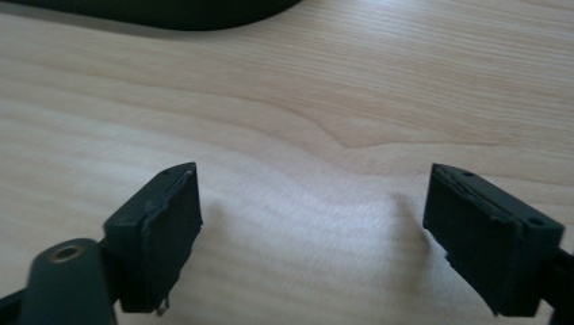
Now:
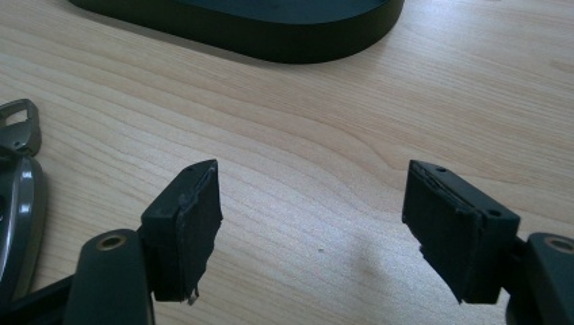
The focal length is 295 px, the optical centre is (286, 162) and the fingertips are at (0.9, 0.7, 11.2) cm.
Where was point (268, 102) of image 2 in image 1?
[182, 82]
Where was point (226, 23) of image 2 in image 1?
out of view
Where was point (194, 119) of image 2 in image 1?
[85, 117]
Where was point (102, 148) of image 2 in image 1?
out of view
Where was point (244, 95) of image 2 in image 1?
[149, 78]
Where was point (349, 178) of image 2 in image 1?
[293, 167]
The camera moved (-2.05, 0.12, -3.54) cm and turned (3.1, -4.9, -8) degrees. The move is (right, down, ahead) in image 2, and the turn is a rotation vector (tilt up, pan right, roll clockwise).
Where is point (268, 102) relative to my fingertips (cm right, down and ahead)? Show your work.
Match in image 1: (182, 82)
Lens distortion: small
Corrected for the turn = (182, 82) rotated by (-3.1, 4.9, 8) degrees = (221, 89)
Disparity in x = 221 - 268 = -47 px
Pixels from centre = 221 - 286 = -65 px
Depth = (focal length · move right - pixels from centre · move ahead) / disparity = (295 · (-2.05) - (-65) · (-3.54)) / (-47) = (-604.75 - 230.1) / (-47) = -834.85 / (-47) = 17.8 cm
Right of the camera = (x - centre x) · depth / focal length = (268 - 286) · 17.8 / 295 = -1.1 cm
Down from the camera = (y - centre y) · depth / focal length = (102 - 162) · 17.8 / 295 = -3.6 cm
From the fingertips = (right, down, depth) - fingertips = (-1.1, -3.6, 17.8) - (0.9, 0.7, 11.2) = (-2.0, -4.3, 6.6) cm
Is that point where the fingertips would close? no
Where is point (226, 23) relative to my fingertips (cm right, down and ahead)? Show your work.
Match in image 1: out of view, so can't triangulate
Depth by eye ≈ 17.8 cm
Right of the camera = (x - centre x) · depth / focal length = (226 - 286) · 17.8 / 295 = -3.6 cm
Down from the camera = (y - centre y) · depth / focal length = (23 - 162) · 17.8 / 295 = -8.4 cm
From the fingertips = (right, down, depth) - fingertips = (-3.6, -8.4, 17.8) - (0.9, 0.7, 11.2) = (-4.5, -9.1, 6.6) cm
Is that point where the fingertips would close? no
